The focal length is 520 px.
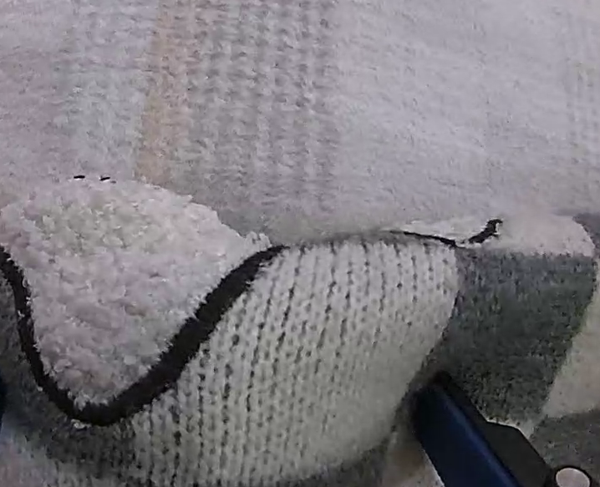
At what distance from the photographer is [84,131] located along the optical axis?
171mm

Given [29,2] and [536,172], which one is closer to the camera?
[29,2]

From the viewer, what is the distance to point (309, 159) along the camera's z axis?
18.7cm

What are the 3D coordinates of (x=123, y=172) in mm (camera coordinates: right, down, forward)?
(-62, -25, 174)

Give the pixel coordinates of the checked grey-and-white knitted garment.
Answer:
[295,357]

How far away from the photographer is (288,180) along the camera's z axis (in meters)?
0.185

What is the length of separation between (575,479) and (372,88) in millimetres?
156

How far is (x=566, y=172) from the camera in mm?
208

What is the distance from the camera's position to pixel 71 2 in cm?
17.1

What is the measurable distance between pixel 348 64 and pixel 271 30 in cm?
3.3

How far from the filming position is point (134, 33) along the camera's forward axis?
0.176 m

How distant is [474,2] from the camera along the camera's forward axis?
0.667 ft

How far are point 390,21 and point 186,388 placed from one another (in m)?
0.169

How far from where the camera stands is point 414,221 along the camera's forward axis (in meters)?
0.193

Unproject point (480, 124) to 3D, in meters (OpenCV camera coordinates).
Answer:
(0.076, -0.048, 0.201)

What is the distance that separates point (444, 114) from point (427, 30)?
0.037 metres
